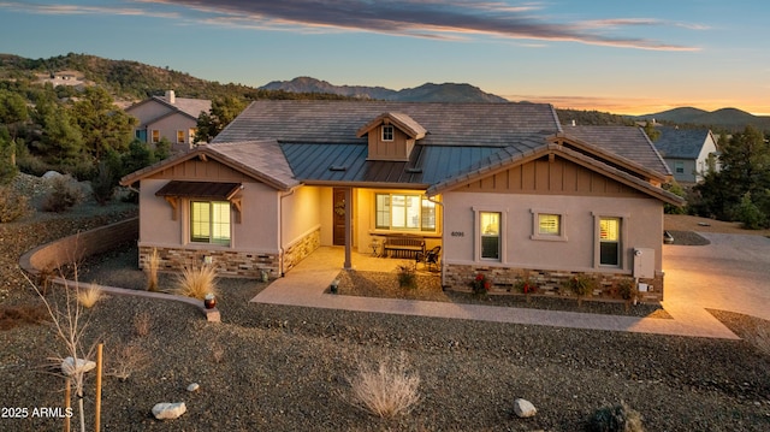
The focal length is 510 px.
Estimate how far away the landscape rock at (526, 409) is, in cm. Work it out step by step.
Edges: (513, 409), (537, 409)
Real span ≈ 30.7 cm
Span in pixels = 537 - 513 = 24 px
Depth = focal length · real span / span in pixels = 510 · 30.7 / 24 = 652.4 cm
